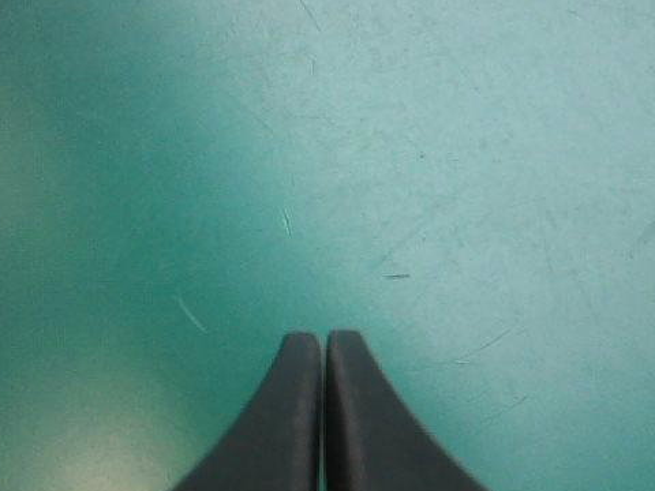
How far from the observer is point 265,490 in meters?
0.07

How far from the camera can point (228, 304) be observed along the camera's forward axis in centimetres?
27.3

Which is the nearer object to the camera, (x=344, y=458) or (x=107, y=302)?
(x=344, y=458)

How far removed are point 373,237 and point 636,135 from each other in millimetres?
113

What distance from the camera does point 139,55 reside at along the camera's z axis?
29.6cm

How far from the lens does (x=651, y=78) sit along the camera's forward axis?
0.27m

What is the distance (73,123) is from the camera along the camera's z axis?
0.961 ft

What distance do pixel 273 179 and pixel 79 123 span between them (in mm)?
90

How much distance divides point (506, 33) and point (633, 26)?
0.168 feet

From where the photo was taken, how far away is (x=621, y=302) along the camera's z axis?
26.1cm

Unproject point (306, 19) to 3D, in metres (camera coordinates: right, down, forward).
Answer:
(-0.009, -0.100, 0.292)

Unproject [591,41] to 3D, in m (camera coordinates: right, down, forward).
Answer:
(0.110, -0.085, 0.279)

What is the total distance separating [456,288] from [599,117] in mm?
91

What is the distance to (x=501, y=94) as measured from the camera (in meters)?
0.28

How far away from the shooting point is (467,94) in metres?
0.28

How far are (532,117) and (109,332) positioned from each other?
0.19 meters

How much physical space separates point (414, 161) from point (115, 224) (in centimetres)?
12.8

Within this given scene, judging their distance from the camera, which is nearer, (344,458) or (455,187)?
(344,458)

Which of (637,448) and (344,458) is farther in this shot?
(637,448)

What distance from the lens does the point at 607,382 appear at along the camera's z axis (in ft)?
0.84

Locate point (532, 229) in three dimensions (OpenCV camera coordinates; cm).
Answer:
(8.1, -0.6, 26.8)
